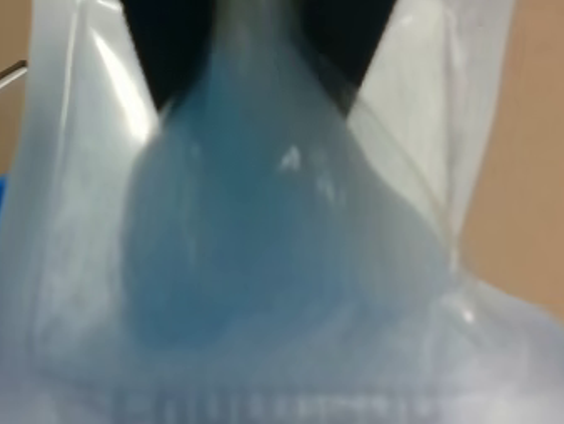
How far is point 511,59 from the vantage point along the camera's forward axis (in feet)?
1.450

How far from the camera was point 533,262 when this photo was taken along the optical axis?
37.9 centimetres

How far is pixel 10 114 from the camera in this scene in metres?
0.413

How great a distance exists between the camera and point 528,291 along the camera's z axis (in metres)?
0.371

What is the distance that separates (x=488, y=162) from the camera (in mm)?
407

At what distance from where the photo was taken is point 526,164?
408 millimetres
